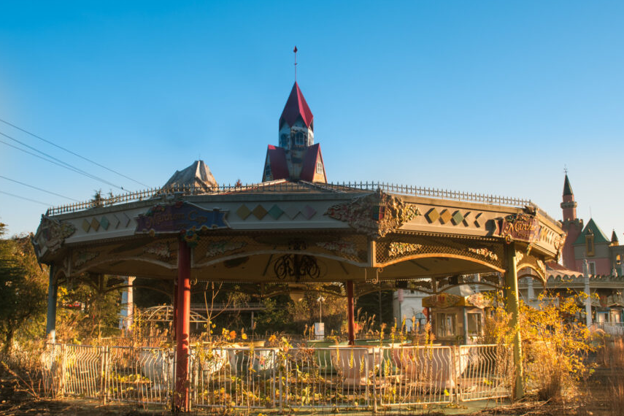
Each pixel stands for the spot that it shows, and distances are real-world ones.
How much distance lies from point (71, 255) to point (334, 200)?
26.7ft

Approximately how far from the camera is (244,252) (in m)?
12.1

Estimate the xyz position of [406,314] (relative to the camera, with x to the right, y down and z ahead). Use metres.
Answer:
(9.24, 10.46, 51.75)

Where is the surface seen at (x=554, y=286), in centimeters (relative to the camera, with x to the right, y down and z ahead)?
(2133, 694, 4718)

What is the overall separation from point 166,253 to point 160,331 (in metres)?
17.6

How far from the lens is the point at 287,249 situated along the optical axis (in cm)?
1249

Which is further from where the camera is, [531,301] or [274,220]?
[531,301]

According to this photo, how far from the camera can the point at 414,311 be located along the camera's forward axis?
51179 millimetres

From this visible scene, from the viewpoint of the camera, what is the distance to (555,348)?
41.6ft

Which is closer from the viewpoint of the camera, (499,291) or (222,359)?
(222,359)

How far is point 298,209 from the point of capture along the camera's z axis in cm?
1135

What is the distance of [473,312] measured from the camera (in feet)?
75.0

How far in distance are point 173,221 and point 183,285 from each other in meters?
1.45

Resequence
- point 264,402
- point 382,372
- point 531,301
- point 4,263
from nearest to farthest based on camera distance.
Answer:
point 264,402
point 382,372
point 4,263
point 531,301

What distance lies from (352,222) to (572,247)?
77.6 metres

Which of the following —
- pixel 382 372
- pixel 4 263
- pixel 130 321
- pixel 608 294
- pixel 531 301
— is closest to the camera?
pixel 382 372

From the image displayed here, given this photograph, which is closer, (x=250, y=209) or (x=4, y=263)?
(x=250, y=209)

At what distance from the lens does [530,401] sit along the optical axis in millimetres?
12435

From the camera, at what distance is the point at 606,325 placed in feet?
120

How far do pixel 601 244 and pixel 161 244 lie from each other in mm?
79433

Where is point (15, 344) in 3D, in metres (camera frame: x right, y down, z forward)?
(-12.05, 5.57, 21.02)

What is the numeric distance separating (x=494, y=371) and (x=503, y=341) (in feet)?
2.63

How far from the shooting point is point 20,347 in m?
21.1
